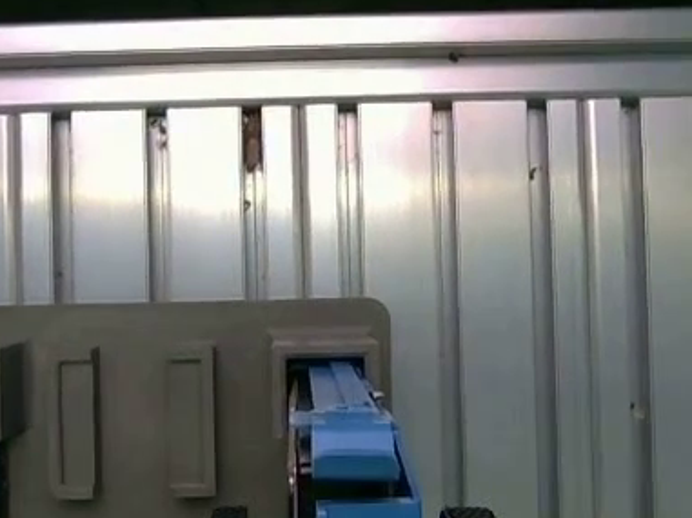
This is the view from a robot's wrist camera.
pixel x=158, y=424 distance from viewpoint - 282 mm
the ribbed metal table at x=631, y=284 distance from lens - 311 mm
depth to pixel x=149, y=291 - 294 mm
